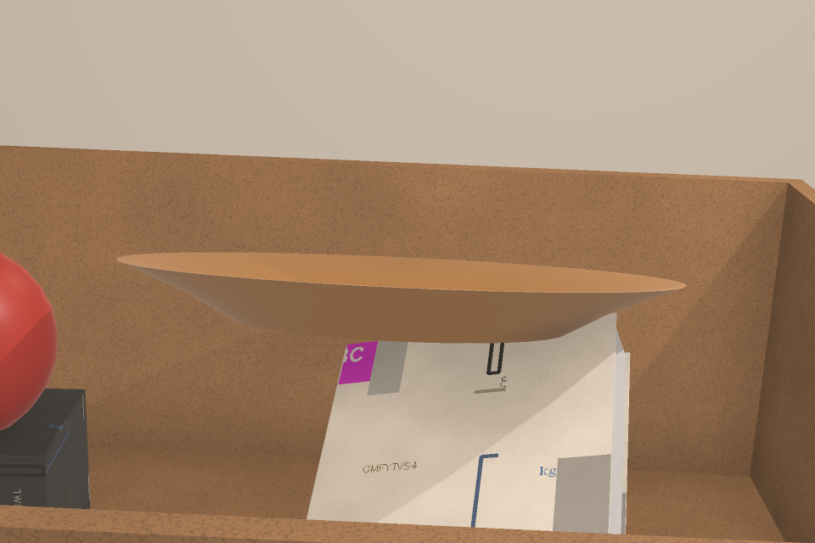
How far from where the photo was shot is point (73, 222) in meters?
0.644

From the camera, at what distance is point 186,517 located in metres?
0.265

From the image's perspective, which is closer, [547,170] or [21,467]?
[21,467]

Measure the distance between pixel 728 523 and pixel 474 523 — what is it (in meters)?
0.236

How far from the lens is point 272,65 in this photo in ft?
13.191

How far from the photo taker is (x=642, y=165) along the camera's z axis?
4.017m

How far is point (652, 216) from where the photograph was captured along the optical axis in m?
0.635

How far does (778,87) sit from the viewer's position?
3911 mm

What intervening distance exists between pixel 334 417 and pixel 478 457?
0.070 meters

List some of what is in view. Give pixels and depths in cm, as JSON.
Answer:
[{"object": "plate", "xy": [398, 303], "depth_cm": 40.8}]

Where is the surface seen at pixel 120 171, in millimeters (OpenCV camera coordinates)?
(-150, -52, 635)

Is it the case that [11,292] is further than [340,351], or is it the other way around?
[340,351]

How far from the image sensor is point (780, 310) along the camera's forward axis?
0.631m

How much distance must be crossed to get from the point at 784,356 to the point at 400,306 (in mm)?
288

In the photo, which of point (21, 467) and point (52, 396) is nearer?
point (21, 467)

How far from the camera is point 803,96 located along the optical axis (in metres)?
3.913

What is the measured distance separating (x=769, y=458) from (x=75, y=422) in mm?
354

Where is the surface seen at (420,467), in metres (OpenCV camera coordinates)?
(0.005, 0.075, 0.462)
